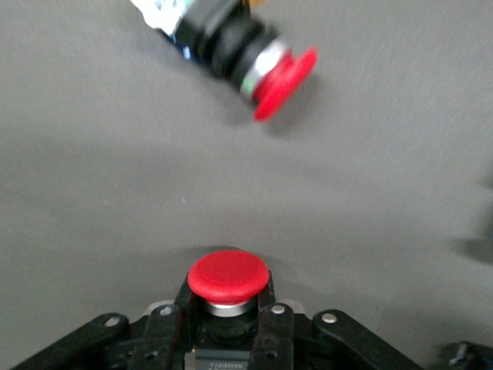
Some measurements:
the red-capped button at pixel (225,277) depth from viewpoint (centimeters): 13.2
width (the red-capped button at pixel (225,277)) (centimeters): 3.7
